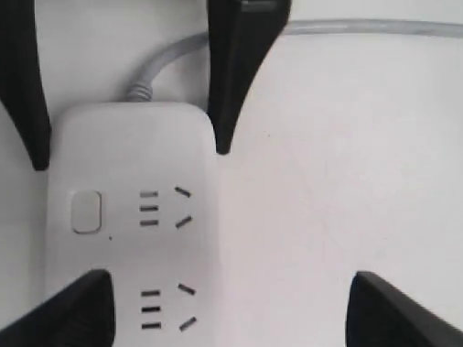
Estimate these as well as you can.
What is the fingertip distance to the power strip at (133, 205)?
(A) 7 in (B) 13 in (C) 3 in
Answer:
C
